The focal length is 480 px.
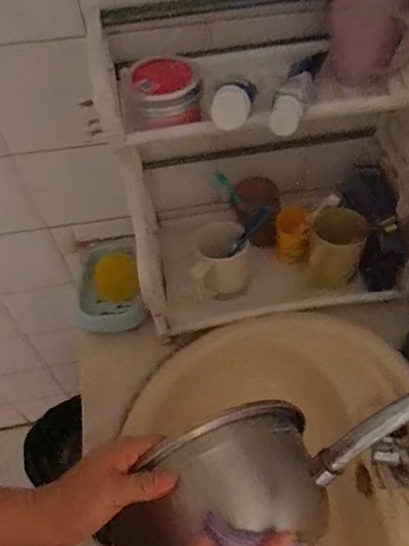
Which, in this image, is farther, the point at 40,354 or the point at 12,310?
the point at 40,354

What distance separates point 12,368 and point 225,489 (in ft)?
2.822

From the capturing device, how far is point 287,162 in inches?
30.78

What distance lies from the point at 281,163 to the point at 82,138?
304mm

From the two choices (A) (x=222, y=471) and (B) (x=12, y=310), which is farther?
(B) (x=12, y=310)

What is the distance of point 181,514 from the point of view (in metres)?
0.401

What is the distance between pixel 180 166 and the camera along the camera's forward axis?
0.775 m

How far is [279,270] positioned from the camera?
2.470 ft

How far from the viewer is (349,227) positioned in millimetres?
709

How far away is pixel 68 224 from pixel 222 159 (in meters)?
0.285

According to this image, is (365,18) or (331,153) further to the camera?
(331,153)

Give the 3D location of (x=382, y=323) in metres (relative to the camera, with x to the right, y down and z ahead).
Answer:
(0.267, 0.075, 0.695)

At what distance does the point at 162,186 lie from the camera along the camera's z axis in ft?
2.629

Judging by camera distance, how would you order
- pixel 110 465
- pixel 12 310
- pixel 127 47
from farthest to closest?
pixel 12 310, pixel 127 47, pixel 110 465

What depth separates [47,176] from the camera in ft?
2.509

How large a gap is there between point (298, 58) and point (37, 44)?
314 millimetres

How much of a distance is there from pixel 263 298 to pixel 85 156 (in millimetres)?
341

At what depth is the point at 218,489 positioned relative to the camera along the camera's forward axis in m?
0.404

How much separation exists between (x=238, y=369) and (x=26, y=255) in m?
0.440

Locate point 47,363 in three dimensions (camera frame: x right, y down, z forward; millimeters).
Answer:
(-368, 215, 1138)

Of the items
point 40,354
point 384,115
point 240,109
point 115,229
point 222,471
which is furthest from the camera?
point 40,354

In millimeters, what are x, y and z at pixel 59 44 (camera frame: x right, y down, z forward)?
(-171, -269, 615)

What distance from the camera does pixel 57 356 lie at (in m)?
1.120
